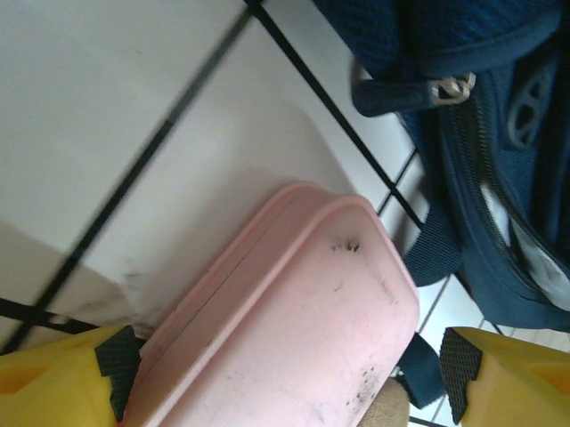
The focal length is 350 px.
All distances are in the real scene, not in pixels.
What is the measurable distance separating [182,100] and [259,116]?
0.025 meters

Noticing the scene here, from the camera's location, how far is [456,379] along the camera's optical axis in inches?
3.42

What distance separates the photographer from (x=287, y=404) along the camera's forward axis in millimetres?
106

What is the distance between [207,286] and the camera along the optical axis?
0.108 meters

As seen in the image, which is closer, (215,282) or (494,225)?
(215,282)

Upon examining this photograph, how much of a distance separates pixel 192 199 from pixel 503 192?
0.385 ft

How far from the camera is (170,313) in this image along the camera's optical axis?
4.26 inches

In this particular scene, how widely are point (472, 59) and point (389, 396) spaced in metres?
0.150

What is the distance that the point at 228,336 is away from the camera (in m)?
0.092

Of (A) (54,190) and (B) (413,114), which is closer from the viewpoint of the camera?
(A) (54,190)

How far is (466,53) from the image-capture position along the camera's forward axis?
0.097 meters

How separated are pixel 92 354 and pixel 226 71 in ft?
0.256

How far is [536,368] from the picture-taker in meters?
0.070

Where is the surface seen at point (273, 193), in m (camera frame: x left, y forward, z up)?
(0.003, 0.120, 0.008)

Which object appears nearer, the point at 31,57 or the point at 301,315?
the point at 31,57

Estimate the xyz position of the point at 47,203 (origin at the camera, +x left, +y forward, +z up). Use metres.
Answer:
(0.054, 0.080, 0.003)

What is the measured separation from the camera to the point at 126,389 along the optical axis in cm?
8.9
